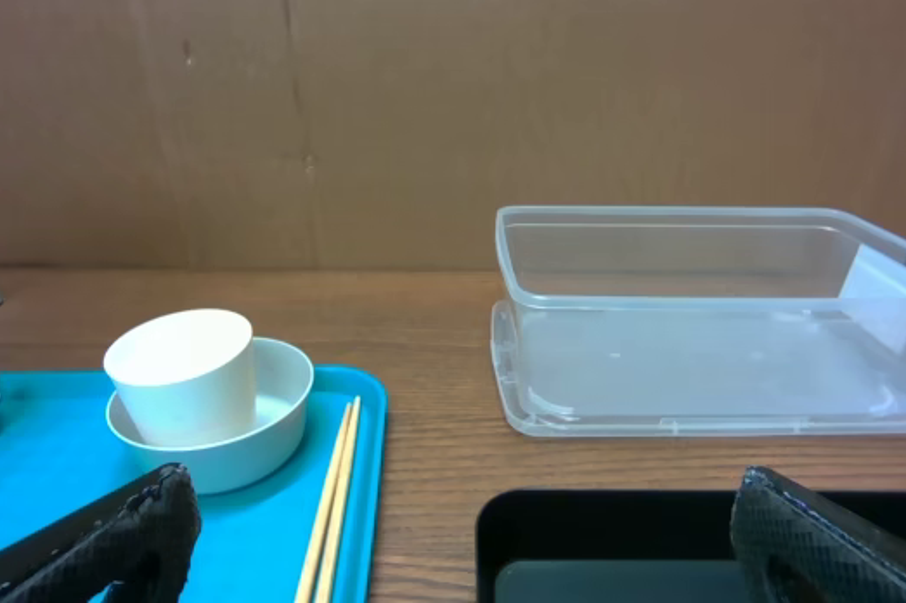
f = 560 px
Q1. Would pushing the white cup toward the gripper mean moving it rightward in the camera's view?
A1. yes

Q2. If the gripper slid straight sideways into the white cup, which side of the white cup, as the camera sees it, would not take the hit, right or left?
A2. left

